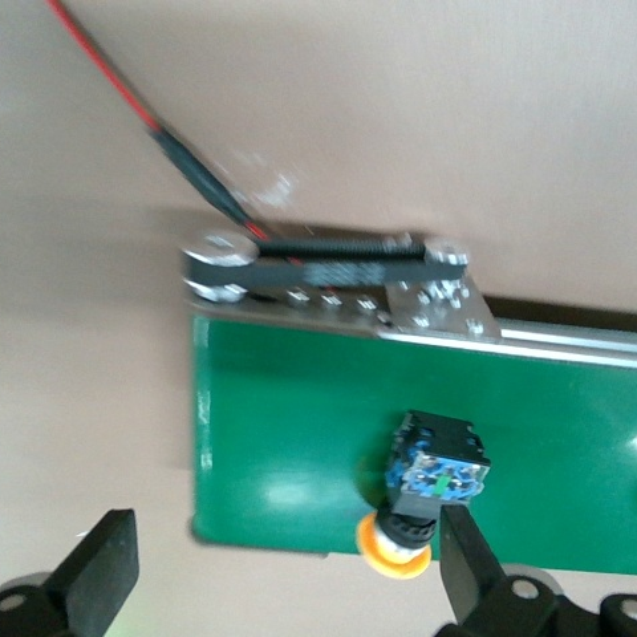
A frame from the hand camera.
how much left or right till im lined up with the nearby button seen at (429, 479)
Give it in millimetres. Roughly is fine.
58 right
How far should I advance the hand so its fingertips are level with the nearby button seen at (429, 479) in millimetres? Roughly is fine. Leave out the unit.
69
